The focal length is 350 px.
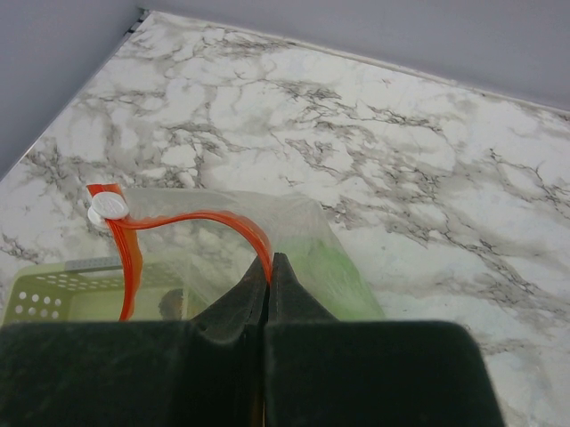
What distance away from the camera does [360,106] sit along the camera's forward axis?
19.07 inches

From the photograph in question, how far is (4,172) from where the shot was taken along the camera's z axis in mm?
590

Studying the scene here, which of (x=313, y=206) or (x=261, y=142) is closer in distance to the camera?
(x=313, y=206)

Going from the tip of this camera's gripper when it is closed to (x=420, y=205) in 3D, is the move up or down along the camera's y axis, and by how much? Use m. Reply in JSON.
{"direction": "up", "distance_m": 0.032}

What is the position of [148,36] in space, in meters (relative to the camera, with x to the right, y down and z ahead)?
(-0.257, -0.330, 0.640)

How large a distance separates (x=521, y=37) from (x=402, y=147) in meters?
0.172

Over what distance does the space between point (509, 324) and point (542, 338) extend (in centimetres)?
2.9

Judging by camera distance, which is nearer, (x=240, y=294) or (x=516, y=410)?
(x=240, y=294)

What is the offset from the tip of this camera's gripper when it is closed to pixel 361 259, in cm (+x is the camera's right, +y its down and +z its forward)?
(9.0, 3.0, 24.8)

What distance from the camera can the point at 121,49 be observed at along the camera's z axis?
64.1 cm

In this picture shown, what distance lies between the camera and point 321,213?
42.9 cm

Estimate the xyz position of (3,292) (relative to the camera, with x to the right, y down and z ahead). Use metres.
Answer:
(-0.390, 0.106, 0.474)

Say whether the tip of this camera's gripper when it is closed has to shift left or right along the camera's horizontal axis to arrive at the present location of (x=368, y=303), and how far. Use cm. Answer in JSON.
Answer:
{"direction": "right", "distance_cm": 9.3}

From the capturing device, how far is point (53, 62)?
2.006ft

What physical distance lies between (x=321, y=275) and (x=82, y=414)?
0.373 metres

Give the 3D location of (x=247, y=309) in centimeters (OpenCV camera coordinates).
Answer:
(-1.0, 2.3, 8.7)

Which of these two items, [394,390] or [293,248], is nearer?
[394,390]

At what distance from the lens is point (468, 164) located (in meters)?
0.419

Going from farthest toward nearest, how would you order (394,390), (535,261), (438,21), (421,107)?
(421,107), (438,21), (535,261), (394,390)

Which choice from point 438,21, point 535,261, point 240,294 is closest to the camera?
point 240,294

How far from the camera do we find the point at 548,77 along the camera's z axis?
1.355 feet

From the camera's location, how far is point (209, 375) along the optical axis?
4.5 cm

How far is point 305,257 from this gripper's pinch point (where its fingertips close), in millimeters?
260

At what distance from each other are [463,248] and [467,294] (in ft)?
0.163

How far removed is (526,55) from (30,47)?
0.732 m

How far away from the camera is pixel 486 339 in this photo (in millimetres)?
341

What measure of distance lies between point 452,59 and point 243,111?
11.64 inches
